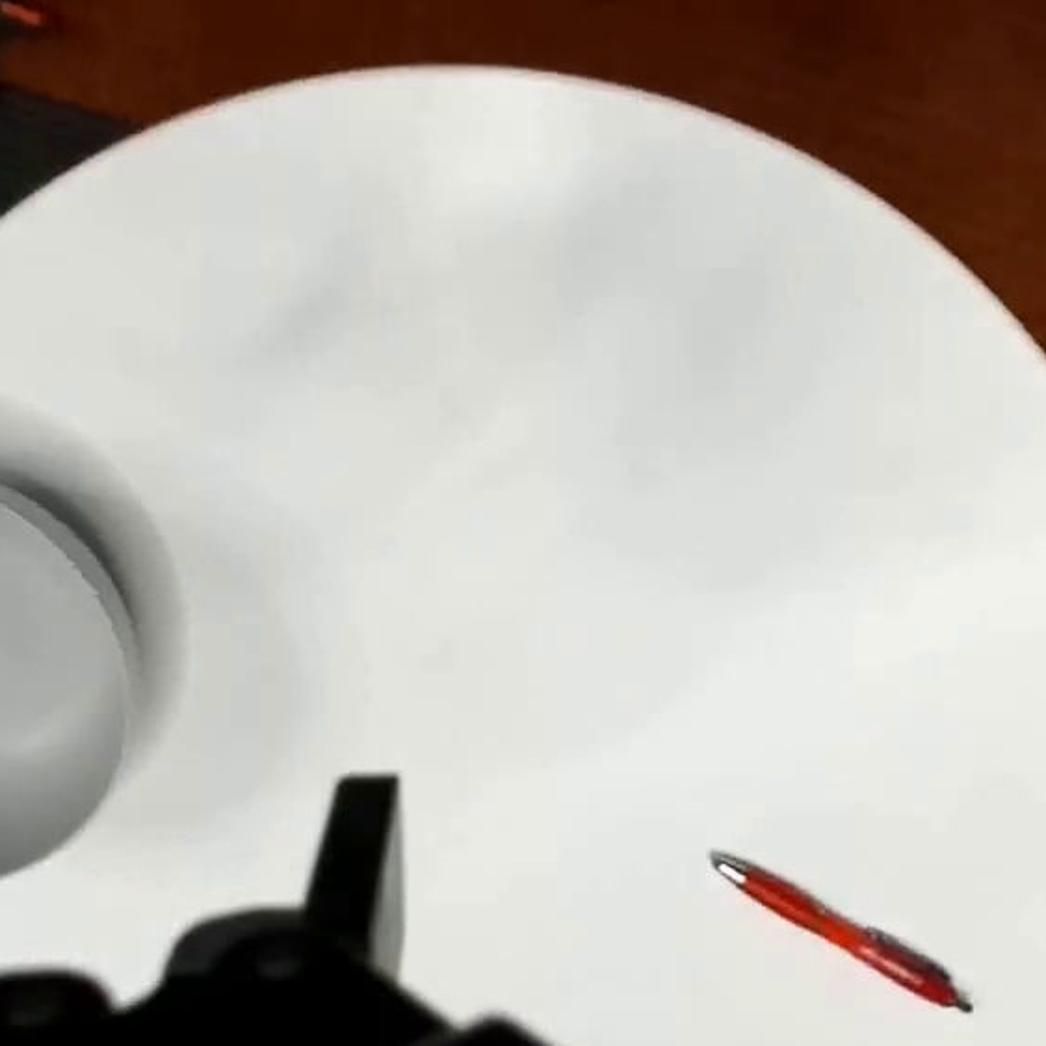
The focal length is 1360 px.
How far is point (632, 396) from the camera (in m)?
0.530
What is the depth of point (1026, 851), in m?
0.590
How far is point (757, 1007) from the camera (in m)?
0.622
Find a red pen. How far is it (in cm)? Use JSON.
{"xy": [874, 944], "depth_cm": 60.6}
